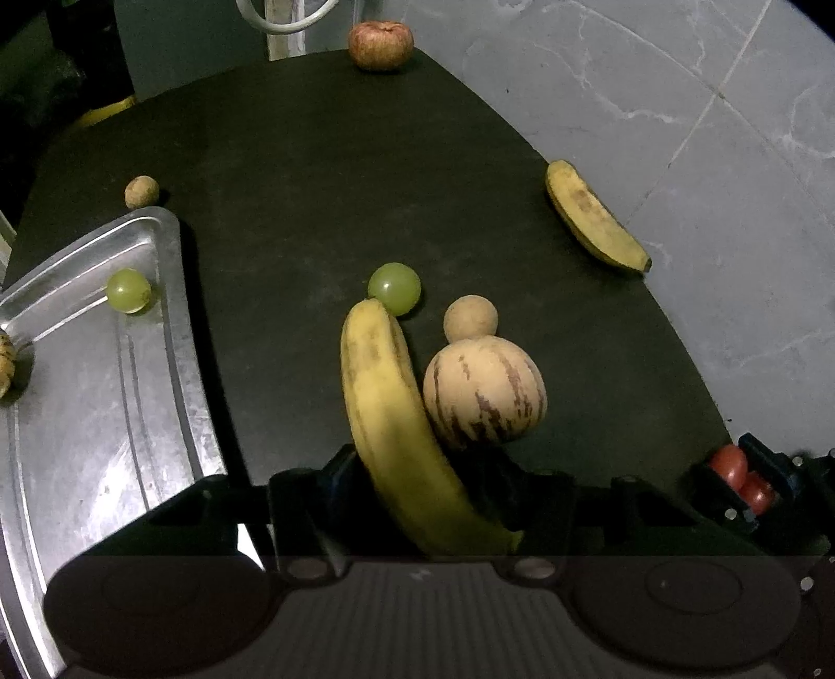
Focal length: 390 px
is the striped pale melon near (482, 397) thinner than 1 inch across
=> nope
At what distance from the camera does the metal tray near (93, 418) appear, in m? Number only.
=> 0.154
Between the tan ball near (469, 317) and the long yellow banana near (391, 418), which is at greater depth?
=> tan ball
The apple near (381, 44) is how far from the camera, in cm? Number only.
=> 28.0
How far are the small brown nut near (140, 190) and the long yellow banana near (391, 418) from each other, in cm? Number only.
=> 23.2
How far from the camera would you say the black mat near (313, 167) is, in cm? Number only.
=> 24.4
